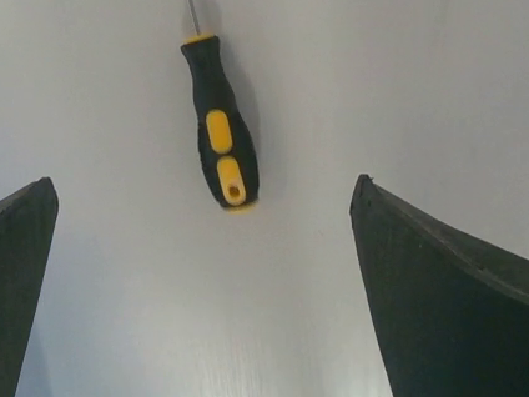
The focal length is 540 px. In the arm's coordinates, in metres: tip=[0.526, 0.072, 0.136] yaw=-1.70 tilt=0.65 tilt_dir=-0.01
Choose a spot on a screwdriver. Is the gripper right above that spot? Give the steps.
Screwdriver: at (227, 149)
Where the gripper would land: (224, 108)
Offset right in the picture ≈ 0.001 m
Offset up in the picture ≈ -0.019 m
Picture right, in the arm's axes = (cos(yaw), sin(yaw)) = (cos(-1.70), sin(-1.70)) = (-0.129, -0.992)
Picture up, in the arm's axes = (-sin(yaw), cos(yaw)) = (0.992, -0.129)
Move = offset right × picture right + offset up × picture up = 0.001 × (-0.129, -0.992) + (-0.019) × (0.992, -0.129) = (-0.019, 0.001) m
Goal = tip + move = (0.526, 0.072) + (-0.019, 0.001) = (0.507, 0.073) m
Length of the move = √((-0.019)² + 0.001²) = 0.019 m
Lined up (within 0.02 m)? 0.019 < 0.02, so yes
